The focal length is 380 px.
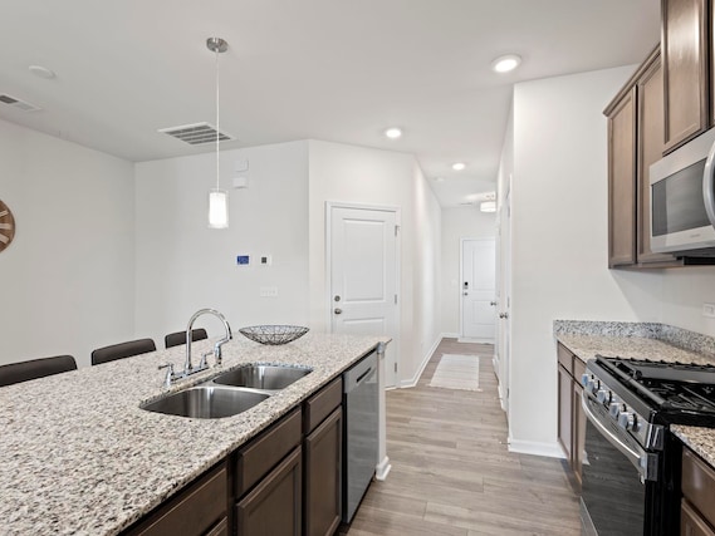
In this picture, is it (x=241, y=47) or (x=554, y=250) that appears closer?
(x=241, y=47)

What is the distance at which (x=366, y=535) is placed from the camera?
6.66 feet

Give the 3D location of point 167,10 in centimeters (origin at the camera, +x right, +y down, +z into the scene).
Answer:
(-104, -140, 205)

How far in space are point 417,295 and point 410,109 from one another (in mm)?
2499

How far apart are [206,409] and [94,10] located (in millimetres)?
2199

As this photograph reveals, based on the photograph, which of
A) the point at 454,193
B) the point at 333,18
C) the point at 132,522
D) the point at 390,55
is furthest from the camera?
the point at 454,193

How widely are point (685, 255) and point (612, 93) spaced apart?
1.59 m

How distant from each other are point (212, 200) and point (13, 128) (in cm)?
281

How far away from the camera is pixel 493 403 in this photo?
13.3ft

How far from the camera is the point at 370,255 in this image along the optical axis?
4476 mm

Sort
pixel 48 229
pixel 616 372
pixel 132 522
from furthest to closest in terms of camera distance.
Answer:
pixel 48 229 > pixel 616 372 > pixel 132 522

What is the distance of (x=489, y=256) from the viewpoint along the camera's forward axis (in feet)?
25.7

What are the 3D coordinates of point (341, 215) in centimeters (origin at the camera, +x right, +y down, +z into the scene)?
(-19, -59, 432)

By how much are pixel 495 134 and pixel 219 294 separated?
11.7 feet

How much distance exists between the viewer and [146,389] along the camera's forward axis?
4.93 feet

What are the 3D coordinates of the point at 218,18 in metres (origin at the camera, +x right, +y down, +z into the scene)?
(-0.79, -1.41, 2.13)

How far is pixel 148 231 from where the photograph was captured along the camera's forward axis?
4831 millimetres

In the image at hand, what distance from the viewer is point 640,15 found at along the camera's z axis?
220cm

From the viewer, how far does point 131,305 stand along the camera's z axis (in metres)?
4.84

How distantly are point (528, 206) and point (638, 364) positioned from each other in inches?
56.4

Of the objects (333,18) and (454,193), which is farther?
(454,193)

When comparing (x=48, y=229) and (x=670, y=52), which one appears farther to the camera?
(x=48, y=229)

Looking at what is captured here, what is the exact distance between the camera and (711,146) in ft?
4.49
